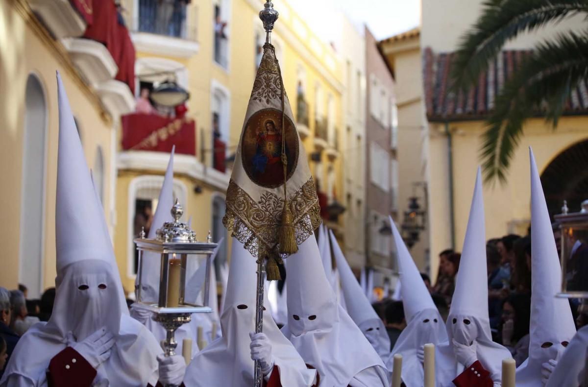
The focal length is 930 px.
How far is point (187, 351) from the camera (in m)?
5.514
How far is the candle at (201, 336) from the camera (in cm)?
801.6
